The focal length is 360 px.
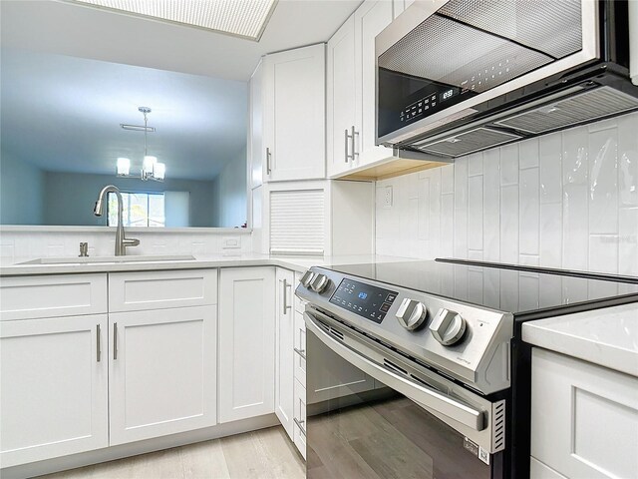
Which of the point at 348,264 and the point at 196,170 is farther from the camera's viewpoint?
the point at 196,170

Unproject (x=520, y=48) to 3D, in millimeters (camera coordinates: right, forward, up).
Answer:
(470, 845, 444)

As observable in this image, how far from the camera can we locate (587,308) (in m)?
0.68

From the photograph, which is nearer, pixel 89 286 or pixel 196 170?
pixel 89 286

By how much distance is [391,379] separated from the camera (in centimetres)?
80

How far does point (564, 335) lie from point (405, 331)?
0.28 meters

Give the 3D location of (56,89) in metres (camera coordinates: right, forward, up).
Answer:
(-2.45, 3.38, 1.40)

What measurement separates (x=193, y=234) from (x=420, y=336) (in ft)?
6.52

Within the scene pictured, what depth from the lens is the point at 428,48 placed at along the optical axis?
44.4 inches

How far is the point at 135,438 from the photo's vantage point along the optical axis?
5.37ft

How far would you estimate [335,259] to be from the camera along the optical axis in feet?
5.90

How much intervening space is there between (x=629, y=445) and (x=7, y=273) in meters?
1.90

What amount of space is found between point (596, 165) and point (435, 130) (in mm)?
467

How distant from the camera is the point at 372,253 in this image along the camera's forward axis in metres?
2.16

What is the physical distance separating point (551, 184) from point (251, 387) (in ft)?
5.22

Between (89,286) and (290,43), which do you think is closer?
(89,286)

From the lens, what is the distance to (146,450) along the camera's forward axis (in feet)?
5.68

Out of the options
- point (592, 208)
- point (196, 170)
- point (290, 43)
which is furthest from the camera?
point (196, 170)

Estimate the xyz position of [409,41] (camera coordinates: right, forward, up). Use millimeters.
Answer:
(297, 1196, 652)

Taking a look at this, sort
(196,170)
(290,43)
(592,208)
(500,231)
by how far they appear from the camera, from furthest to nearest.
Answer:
(196,170) → (290,43) → (500,231) → (592,208)

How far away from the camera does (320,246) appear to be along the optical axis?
217cm

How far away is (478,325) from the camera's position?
60cm

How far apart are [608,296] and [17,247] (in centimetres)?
260
